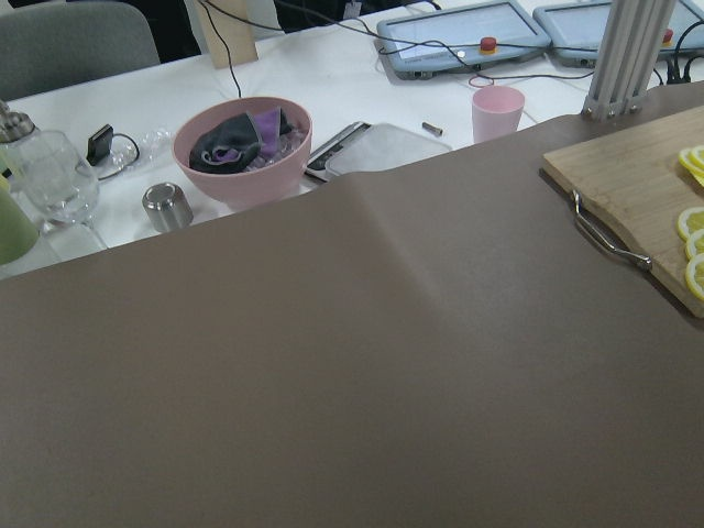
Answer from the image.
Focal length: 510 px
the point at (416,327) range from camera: 45.7 centimetres
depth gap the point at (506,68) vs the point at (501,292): 47.7 centimetres
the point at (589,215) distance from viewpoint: 52.4 centimetres
